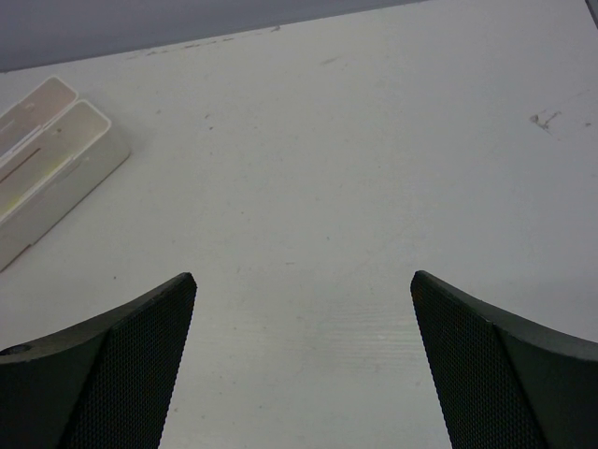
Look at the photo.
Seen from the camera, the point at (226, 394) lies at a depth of 376 mm.
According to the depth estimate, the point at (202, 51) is 624 mm from the camera.
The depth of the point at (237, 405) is 369 mm.
